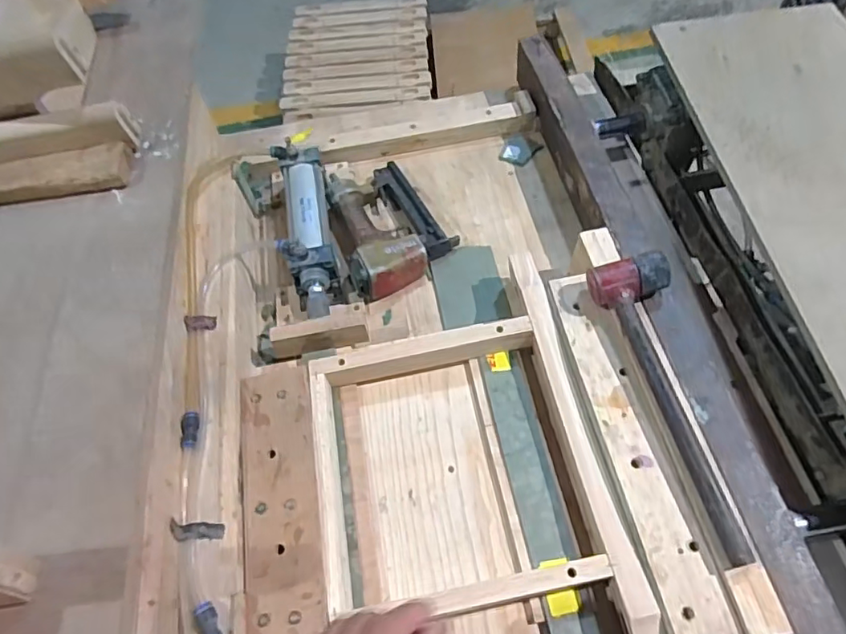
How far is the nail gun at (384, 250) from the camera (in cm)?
81.0
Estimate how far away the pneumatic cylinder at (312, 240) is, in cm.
78.3
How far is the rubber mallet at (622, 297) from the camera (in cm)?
57.4
